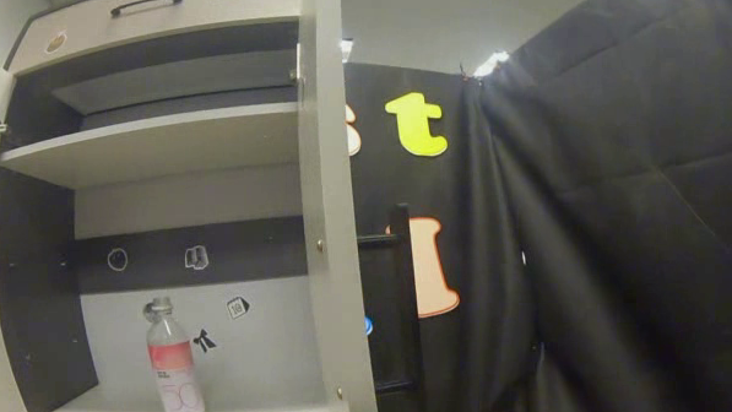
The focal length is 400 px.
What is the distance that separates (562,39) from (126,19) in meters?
1.069

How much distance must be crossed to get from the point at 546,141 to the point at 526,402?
92.3cm

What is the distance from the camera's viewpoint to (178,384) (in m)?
0.352

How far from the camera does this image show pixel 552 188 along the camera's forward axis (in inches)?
40.64

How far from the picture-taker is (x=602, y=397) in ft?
2.471

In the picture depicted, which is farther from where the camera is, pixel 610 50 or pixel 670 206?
pixel 610 50

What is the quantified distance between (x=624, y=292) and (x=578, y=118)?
1.752 ft

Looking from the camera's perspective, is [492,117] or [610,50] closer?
[610,50]

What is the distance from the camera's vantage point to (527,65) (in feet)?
3.672

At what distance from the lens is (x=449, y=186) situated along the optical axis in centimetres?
124.6

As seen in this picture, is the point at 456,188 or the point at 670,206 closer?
the point at 670,206

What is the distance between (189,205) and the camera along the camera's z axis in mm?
539

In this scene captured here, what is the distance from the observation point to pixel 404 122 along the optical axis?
1.290 meters

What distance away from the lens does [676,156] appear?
61.7 centimetres

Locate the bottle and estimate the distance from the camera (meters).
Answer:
(173, 366), 0.354 meters

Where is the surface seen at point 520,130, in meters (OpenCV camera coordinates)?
(0.497, -0.295, 1.181)

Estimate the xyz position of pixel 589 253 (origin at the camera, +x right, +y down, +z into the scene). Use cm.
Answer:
(58.0, 12.3, 88.1)

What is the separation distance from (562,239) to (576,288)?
0.552 ft
